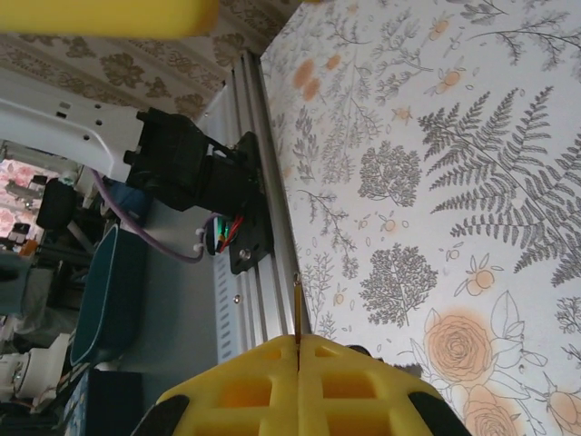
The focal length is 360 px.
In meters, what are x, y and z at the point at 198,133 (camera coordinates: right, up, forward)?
(-0.102, 0.091, 0.382)

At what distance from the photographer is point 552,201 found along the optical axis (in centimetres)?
19.3

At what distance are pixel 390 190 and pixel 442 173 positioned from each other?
4.3 cm

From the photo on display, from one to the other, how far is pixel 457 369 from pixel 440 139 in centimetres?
15.7

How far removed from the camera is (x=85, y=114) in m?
0.323

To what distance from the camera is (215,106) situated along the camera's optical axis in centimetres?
64.6

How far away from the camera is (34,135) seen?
310 mm

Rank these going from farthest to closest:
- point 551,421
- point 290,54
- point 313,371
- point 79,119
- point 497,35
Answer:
point 290,54, point 79,119, point 497,35, point 551,421, point 313,371

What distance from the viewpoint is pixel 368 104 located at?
0.335 m

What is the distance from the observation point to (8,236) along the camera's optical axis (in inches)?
127.45

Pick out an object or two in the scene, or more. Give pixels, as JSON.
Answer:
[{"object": "key", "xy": [298, 308]}]

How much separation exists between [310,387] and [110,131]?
336 mm

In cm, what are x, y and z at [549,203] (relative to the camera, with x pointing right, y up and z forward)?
(14.2, 0.8, 19.4)

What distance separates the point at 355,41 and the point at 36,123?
31.9 cm

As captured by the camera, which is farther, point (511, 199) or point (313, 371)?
point (511, 199)

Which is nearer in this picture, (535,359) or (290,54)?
(535,359)

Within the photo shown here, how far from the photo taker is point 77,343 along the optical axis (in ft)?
2.127

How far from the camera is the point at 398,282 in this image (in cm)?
25.2
